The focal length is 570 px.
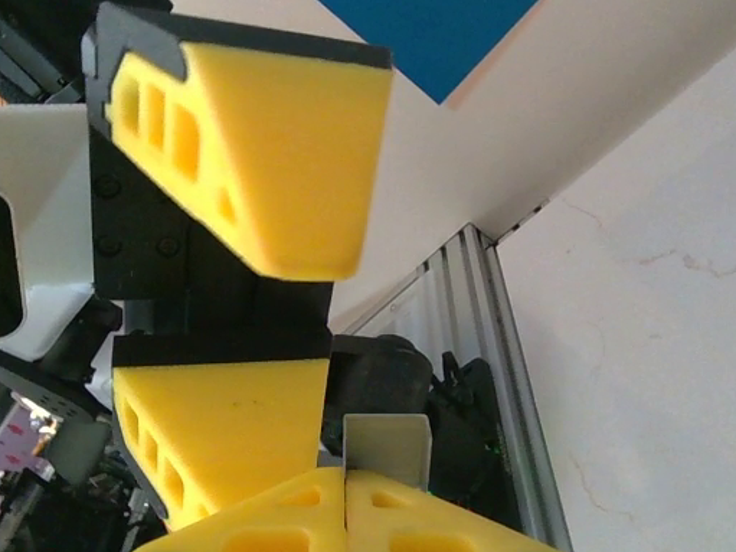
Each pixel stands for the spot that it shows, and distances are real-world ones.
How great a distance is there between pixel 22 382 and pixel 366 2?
17.40 inches

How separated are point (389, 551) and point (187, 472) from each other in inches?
2.46

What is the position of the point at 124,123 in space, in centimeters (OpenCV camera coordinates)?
(-4.7, -2.9, 10.7)

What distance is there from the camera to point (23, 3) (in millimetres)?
171

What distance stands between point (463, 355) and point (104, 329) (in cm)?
31.9

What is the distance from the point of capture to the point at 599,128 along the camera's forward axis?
60.6 centimetres

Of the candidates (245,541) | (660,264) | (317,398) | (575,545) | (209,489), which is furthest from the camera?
(660,264)

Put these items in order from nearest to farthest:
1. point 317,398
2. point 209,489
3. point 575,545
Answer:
point 209,489, point 317,398, point 575,545

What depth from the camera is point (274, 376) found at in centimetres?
14.9

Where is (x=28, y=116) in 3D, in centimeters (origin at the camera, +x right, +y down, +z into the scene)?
(-8.2, -3.9, 13.3)

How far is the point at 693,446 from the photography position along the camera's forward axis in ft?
1.051

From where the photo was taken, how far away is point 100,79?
0.115 metres

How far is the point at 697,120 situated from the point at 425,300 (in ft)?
1.033

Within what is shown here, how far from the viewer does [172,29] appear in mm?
87

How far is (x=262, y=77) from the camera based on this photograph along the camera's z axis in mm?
81

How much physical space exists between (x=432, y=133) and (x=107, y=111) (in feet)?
1.714

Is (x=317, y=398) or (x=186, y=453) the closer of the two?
(x=186, y=453)

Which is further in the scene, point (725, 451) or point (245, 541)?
point (725, 451)

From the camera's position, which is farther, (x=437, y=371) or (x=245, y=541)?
(x=437, y=371)

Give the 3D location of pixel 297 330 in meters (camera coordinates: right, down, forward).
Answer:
(-0.022, 0.017, 0.172)

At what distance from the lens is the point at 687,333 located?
36.4 centimetres

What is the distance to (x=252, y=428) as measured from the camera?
129 millimetres

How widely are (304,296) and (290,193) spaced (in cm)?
9.4
